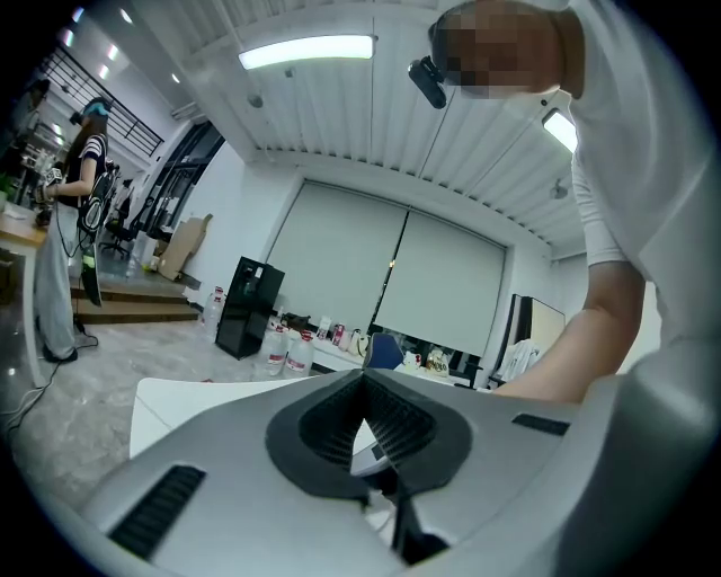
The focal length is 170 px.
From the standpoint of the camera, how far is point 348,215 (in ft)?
8.290

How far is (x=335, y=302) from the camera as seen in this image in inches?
94.63

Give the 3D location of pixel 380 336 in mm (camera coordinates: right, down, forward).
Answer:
(168, 433, 1467)

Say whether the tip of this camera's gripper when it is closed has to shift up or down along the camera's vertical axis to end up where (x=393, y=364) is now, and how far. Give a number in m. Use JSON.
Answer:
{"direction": "down", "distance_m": 0.669}

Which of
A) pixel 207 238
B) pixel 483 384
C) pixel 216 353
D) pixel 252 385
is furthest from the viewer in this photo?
pixel 207 238

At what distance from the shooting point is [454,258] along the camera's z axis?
242.7 cm

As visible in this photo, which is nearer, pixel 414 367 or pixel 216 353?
pixel 216 353

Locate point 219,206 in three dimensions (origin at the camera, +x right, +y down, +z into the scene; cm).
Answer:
(-258.2, -147.3, 239.0)

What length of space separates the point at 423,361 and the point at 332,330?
141.2 centimetres

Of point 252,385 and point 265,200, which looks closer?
point 252,385

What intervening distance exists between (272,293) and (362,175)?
209.1 centimetres

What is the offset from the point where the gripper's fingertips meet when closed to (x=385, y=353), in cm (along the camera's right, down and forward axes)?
(21.3, 53.6, 134.7)

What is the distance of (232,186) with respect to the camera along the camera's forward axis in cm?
242.3

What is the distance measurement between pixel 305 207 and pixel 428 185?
1.950m

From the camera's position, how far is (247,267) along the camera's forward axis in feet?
5.487

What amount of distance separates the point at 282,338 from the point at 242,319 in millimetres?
493

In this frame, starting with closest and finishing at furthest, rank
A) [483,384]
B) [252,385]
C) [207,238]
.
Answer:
[252,385], [483,384], [207,238]

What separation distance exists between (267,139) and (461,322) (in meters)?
4.320

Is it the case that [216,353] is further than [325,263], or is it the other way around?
[325,263]

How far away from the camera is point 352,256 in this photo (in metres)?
2.460

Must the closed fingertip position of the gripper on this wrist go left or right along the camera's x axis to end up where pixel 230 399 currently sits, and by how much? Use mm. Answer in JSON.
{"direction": "left", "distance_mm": 284}

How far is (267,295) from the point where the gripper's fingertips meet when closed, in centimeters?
205.0

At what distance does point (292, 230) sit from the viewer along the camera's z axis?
2511 mm

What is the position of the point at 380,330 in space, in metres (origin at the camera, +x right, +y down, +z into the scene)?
(0.271, 0.616, 2.368)

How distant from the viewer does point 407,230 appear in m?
2.488

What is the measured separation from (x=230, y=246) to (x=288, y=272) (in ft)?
3.653

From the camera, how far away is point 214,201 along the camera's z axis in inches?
94.84
